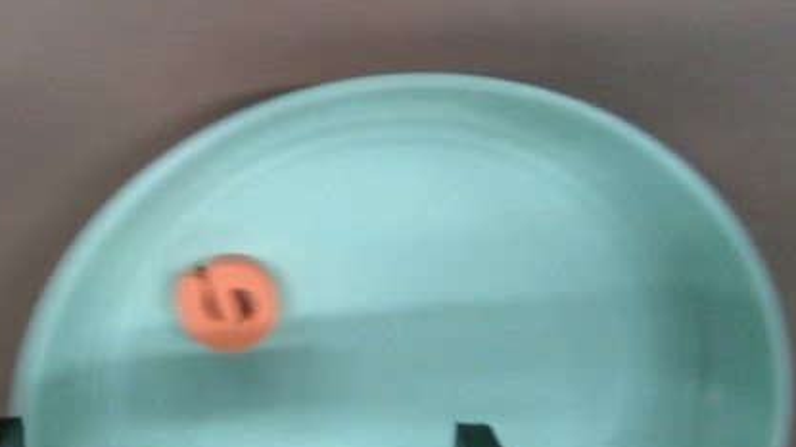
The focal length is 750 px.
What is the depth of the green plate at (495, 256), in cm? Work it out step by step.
Physical size ≈ 18.9 cm
Edge pixels: (15, 403), (776, 303)
Size in the image = √((776 - 15)² + (403 - 303)²) = 768 px
Depth = focal length · physical size / size in the image = 750 · 18.9 / 768 = 18.5 cm
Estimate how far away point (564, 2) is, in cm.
19.0
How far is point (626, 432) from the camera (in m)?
0.214
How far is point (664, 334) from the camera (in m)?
0.203
